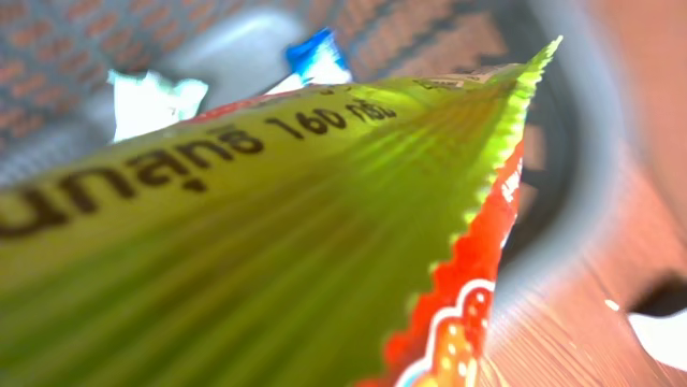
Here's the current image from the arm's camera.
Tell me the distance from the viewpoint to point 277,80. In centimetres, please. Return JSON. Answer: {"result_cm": 37.0}
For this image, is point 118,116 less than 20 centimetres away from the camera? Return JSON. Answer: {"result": false}
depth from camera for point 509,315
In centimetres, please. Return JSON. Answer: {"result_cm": 48.9}
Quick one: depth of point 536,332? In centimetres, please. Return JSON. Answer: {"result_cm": 50.1}
